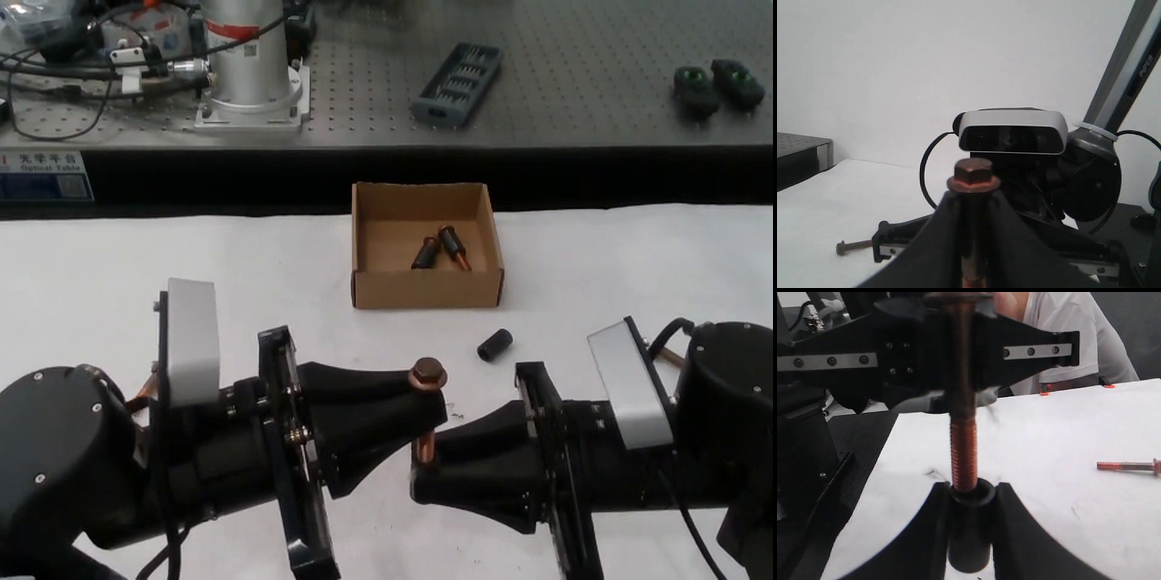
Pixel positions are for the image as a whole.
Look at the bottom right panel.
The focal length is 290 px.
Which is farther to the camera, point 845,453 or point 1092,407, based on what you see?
point 1092,407

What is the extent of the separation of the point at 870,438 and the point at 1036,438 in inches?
11.12

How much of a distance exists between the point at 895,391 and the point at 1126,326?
1287 millimetres

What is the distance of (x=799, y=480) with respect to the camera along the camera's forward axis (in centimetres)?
38.1

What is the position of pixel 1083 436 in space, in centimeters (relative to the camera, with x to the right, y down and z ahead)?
(17.6, 2.2, 46.5)

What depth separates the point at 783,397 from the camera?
0.33 meters

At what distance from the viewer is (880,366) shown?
0.14 m

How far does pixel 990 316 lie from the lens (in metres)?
0.09

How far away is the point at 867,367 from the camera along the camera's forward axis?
0.15 meters

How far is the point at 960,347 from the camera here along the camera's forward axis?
8.8 cm

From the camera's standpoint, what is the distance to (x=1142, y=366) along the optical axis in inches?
48.59

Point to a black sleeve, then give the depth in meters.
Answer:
[969,547], 0.101 meters

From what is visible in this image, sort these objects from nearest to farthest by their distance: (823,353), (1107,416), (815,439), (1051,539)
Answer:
(1051,539) → (823,353) → (815,439) → (1107,416)

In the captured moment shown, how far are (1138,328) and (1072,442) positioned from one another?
3.252ft

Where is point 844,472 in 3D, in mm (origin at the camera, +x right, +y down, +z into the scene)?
(-179, 70, 411)

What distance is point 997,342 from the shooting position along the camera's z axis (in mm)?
92

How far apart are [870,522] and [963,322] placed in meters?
0.29

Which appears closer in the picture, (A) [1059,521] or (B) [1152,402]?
(A) [1059,521]

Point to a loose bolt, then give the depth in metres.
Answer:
(1131, 466), 0.371 metres
